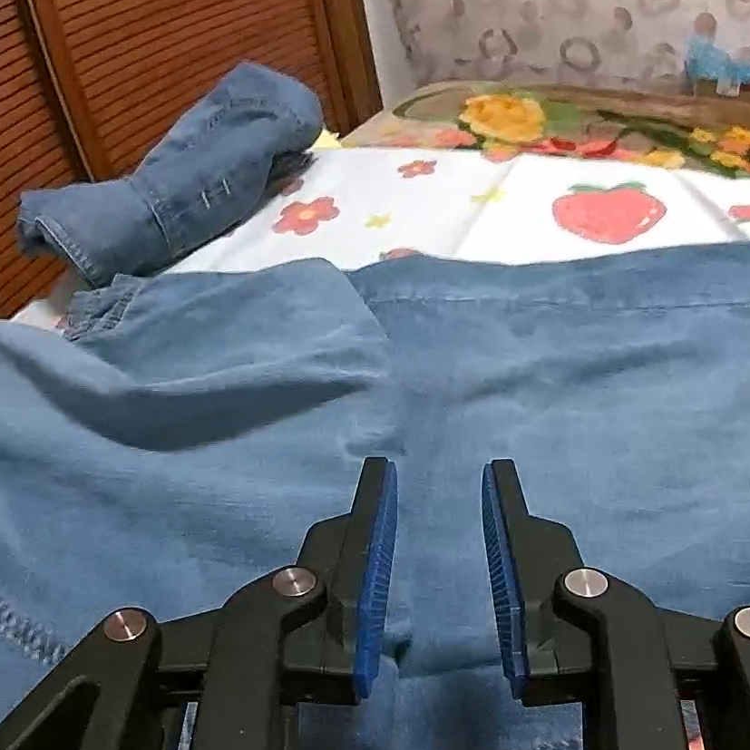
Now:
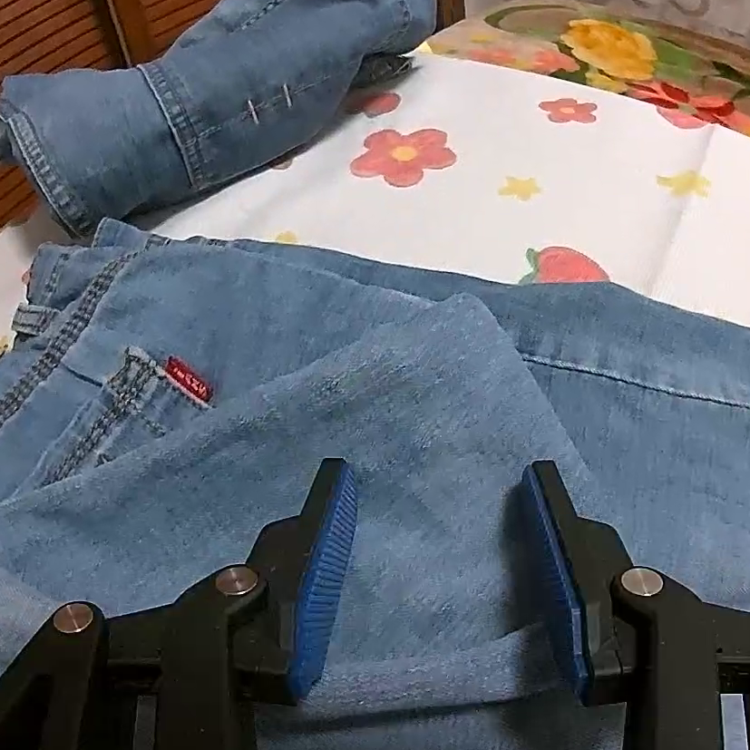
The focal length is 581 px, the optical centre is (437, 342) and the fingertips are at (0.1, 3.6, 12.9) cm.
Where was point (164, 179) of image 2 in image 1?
[153, 247]
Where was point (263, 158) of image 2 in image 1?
[215, 230]
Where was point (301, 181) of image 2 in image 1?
[241, 242]
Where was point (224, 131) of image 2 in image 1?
[188, 214]
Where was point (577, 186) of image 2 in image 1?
[417, 214]
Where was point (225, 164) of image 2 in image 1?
[190, 236]
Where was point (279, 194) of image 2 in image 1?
[227, 251]
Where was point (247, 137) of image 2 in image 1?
[203, 217]
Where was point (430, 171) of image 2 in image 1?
[323, 222]
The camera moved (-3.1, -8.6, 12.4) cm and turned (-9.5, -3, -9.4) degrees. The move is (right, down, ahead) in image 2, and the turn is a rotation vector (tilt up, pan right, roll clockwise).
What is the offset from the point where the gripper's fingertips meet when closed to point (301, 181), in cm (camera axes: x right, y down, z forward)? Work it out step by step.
Same point in image 1: (241, 242)
Lens distortion: small
Corrected for the turn = (241, 242) rotated by (9.5, 3, 9.4) degrees = (293, 112)
Disparity in y = 112 - 181 = -69 px
Pixels from centre = 112 - 342 = -230 px
Depth = (focal length * move down - pixels from centre * move ahead) / disparity = (581 * (-8.6) - (-230) * 12.4) / (-69) = (-4996.6 - (-2852)) / (-69) = -2144.6 / (-69) = 31.1 cm
Right of the camera ~ -7.7 cm
Down from the camera ~ -9.1 cm
From the fingertips = (right, down, depth) - fingertips = (-7.7, -9.1, 31.1) - (0.1, 3.6, 12.9) = (-7.8, -12.7, 18.2) cm
If I closed now, would that point be between the fingertips? no
